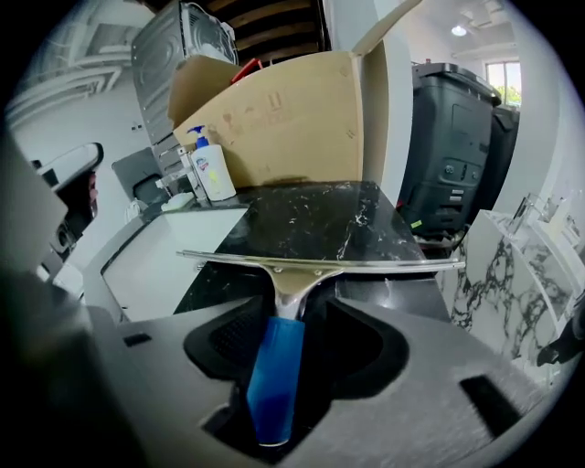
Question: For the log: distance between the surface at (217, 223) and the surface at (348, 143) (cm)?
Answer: approx 33.2 centimetres

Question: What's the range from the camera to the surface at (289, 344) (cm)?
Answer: About 8.7 centimetres from the camera.

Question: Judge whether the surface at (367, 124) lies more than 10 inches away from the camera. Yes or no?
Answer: Yes.

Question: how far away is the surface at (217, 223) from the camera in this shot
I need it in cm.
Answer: The surface at (217, 223) sits about 26.7 centimetres away.

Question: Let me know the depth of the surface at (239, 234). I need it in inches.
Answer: The camera is 8.6 inches from the surface at (239, 234).

